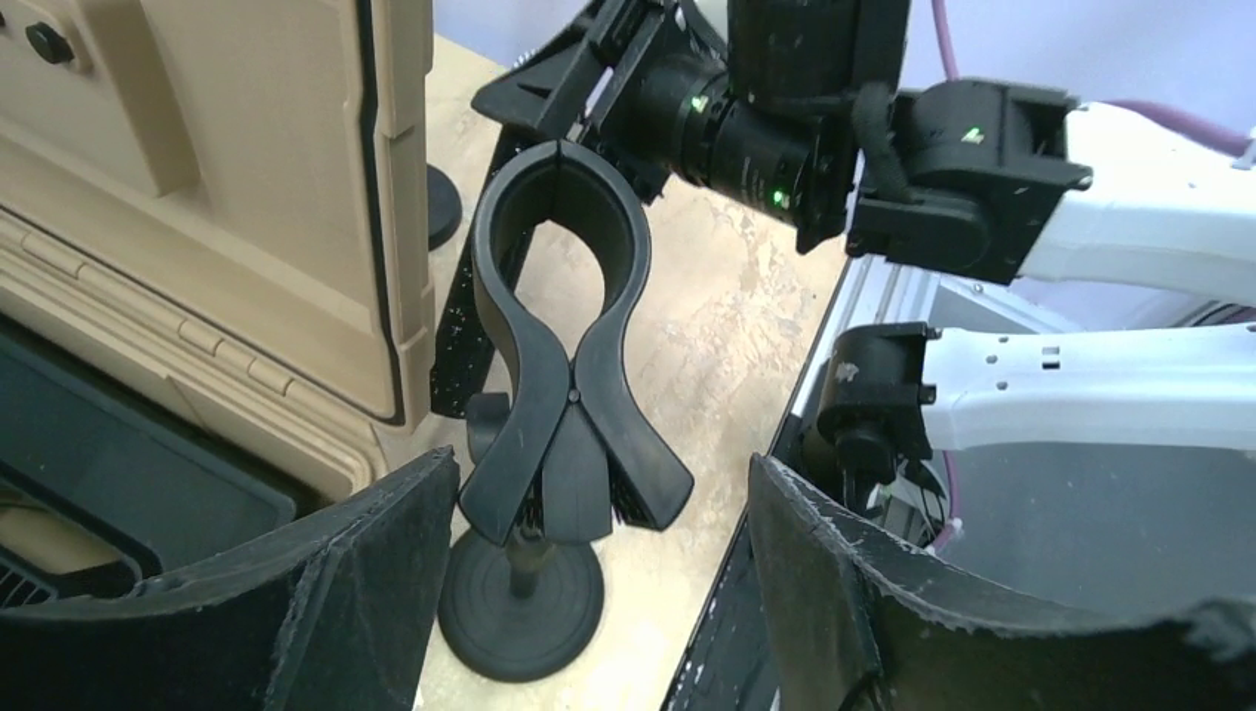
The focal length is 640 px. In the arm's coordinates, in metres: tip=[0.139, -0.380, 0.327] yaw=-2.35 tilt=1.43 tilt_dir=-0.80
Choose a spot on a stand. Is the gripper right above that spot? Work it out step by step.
Stand: pixel (522, 602)
Where the gripper would land: (603, 465)
Error right in the image ≈ -0.017 m
Error up in the image ≈ 0.038 m, after correcting for the viewing angle (in raw pixels, the point is below the landing spot)
Image right, in the arm's axes = (cos(yaw), sin(yaw)) = (cos(-2.35), sin(-2.35)) = (-0.703, -0.711)
Image up, in the arm's axes = (-sin(yaw), cos(yaw)) = (0.711, -0.703)
Move = error right × image right + error up × image up = -0.017 × (-0.703, -0.711) + 0.038 × (0.711, -0.703) = (0.039, -0.015) m
New position = tip + move = (0.139, -0.380) + (0.039, -0.015) = (0.178, -0.395) m
Length of the move = √(0.039² + (-0.015)²) = 0.042 m
Lined up (within 0.02 m)? 0.042 ≥ 0.02, so no
